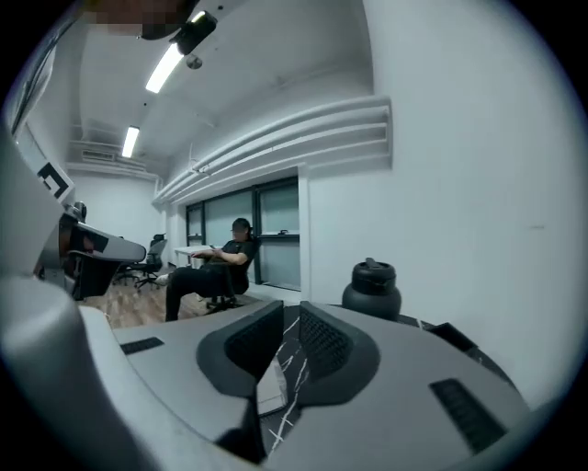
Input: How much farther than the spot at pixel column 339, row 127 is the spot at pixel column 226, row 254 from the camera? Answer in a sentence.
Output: The spot at pixel column 226, row 254 sits 280 mm further back.
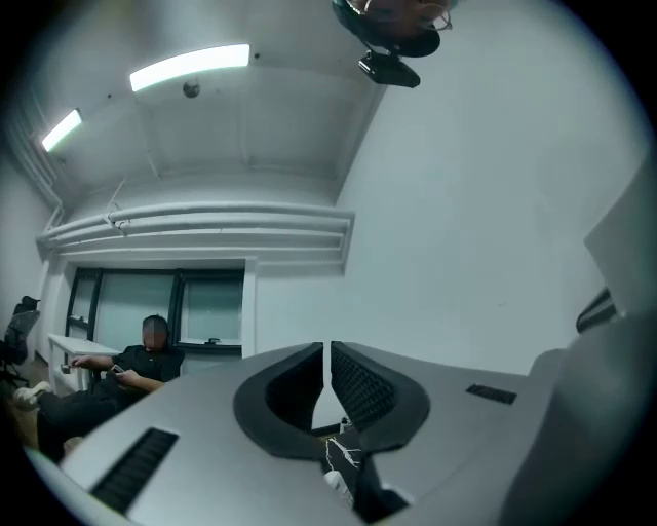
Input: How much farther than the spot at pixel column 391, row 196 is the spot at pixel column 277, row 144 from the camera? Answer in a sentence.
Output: The spot at pixel column 277, row 144 sits 751 mm further back.
